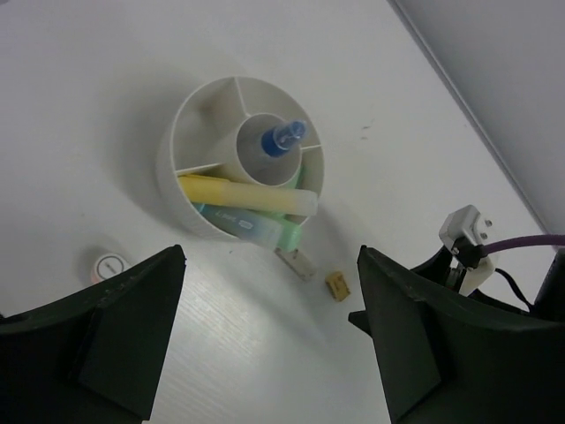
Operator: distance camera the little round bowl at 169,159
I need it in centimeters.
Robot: Around 26.1 centimeters.
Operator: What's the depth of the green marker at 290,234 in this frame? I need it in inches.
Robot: Around 10.8 inches.
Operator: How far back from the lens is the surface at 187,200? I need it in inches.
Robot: 10.3 inches.
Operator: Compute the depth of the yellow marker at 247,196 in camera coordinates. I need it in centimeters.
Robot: Somewhere near 26.8 centimeters.
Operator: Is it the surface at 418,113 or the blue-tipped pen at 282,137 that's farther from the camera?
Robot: The surface at 418,113 is more distant.
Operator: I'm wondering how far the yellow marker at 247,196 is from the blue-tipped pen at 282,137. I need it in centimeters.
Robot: About 5.3 centimeters, straight-line.
